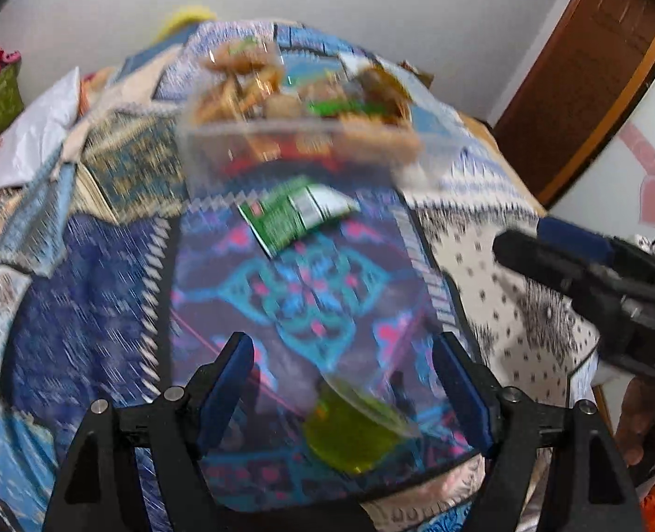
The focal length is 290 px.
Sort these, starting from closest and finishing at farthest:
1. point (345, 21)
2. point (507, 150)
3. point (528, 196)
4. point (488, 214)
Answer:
1. point (488, 214)
2. point (528, 196)
3. point (345, 21)
4. point (507, 150)

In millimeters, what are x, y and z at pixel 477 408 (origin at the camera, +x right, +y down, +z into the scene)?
(43, 42, 67)

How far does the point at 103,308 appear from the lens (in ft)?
0.52

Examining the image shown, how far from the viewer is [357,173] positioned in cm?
24.7

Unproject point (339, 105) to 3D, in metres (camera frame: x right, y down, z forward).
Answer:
(0.009, -0.151, 0.240)

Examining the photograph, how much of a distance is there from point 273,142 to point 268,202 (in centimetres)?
4.6

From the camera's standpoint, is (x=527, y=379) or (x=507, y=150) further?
(x=507, y=150)

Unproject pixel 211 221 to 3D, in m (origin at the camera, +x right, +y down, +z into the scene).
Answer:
(-0.093, -0.035, 0.213)

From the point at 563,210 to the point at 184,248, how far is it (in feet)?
4.51

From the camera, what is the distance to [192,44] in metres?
0.35

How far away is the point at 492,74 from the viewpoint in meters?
1.42

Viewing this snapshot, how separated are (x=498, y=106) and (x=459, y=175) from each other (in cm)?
210.0

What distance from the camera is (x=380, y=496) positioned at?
11.8cm

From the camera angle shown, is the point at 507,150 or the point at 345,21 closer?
the point at 345,21

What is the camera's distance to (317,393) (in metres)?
0.15

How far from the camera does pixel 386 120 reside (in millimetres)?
243

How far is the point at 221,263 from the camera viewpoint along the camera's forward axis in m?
0.19

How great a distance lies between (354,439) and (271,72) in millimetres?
270

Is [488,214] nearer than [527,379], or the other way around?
[527,379]

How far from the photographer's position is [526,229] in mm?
259

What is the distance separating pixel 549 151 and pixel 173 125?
2062mm

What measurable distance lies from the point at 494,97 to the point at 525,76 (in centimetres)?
32.8

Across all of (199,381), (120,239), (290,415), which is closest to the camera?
(199,381)
